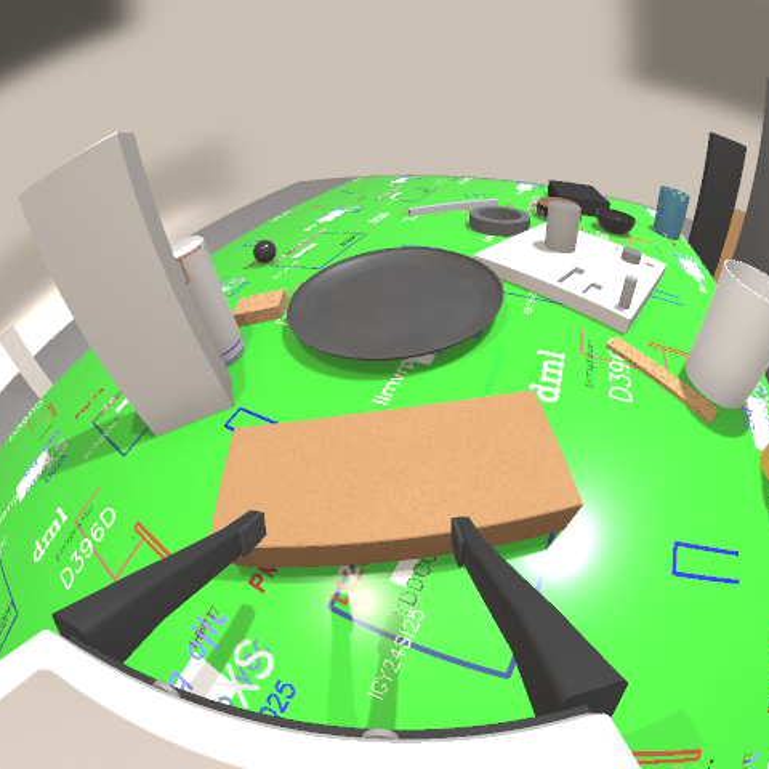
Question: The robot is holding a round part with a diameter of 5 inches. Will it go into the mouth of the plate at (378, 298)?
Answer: Yep

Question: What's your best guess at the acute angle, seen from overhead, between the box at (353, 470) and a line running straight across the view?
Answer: About 3 deg

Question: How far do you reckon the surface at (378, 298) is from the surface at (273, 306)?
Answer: About 5 inches

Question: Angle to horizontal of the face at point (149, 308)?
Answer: About 90 deg

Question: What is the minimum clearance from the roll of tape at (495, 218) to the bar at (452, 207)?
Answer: About 3 inches

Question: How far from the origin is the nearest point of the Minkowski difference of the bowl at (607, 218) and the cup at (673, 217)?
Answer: About 3 inches

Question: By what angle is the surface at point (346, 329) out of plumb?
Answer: About 90 deg

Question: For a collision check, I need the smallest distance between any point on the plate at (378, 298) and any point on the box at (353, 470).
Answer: About 3 inches

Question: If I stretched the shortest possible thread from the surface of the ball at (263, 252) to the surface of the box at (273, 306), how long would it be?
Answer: About 5 inches

